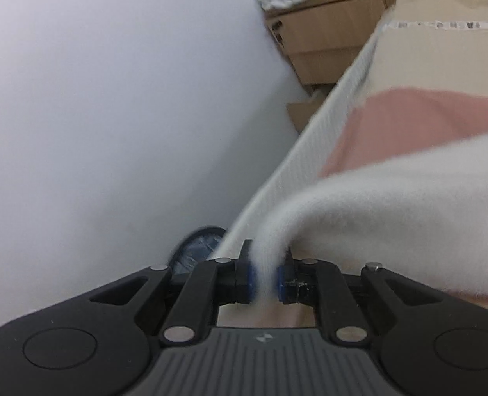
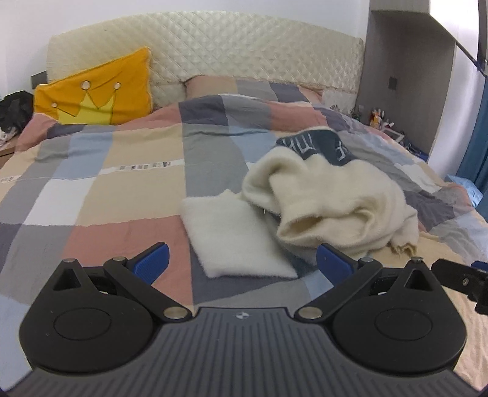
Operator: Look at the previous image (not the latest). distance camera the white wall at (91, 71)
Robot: Looks like 0.572 metres.
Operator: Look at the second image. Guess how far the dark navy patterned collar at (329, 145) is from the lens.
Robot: It's roughly 0.432 metres from the lens.
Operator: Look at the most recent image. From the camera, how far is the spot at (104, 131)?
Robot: About 0.705 metres.
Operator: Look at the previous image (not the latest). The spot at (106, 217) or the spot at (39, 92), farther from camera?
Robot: The more distant is the spot at (106, 217).
